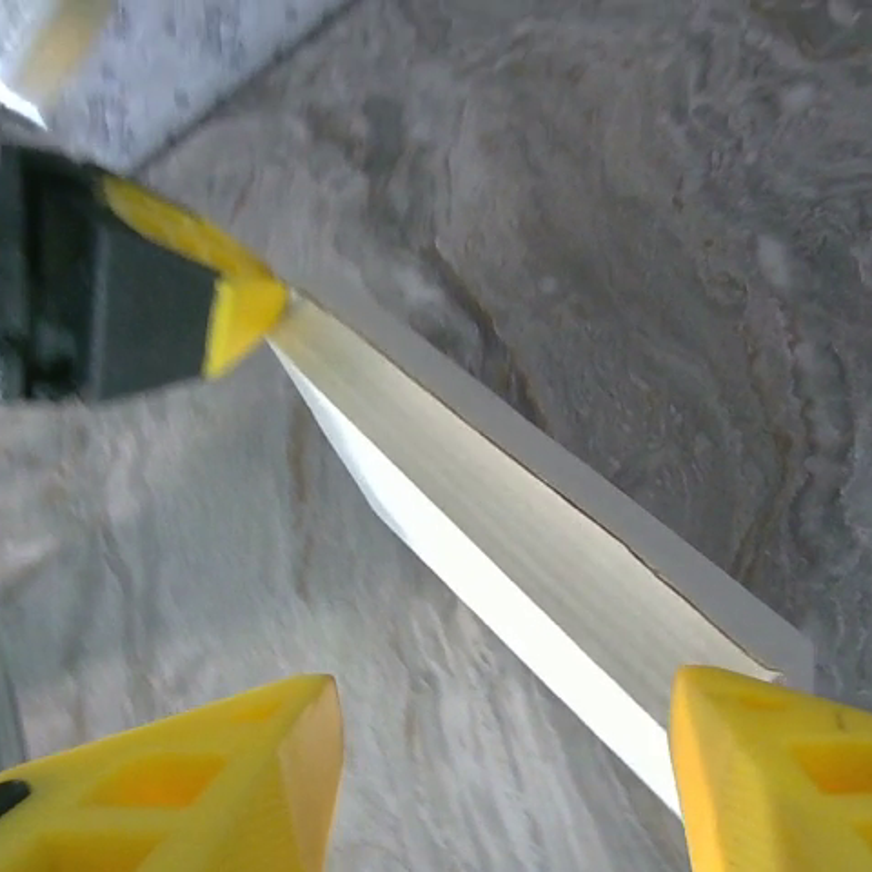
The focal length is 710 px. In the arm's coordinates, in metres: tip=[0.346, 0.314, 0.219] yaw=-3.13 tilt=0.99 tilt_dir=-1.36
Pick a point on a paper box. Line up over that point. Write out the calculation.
Paper box: at (515, 527)
Going straight down, the gripper lands at: (666, 792)
Error right in the picture ≈ -0.017 m
Error up in the picture ≈ 0.055 m
Picture right, in the arm's axes = (cos(yaw), sin(yaw)) = (cos(-3.13), sin(-3.13)) = (-1.000, -0.012)
Picture up, in the arm's axes = (-sin(yaw), cos(yaw)) = (0.012, -1.000)
Move = error right · picture right + error up · picture up = -0.017 · (-1.000, -0.012) + 0.055 · (0.012, -1.000) = (0.018, -0.055) m
Goal = tip + move = (0.346, 0.314) + (0.018, -0.055) = (0.364, 0.259) m
Length of the move = √(0.018² + (-0.055)²) = 0.058 m
Lined up to begin with (within 0.02 m)? 0.058 ≥ 0.02, so no
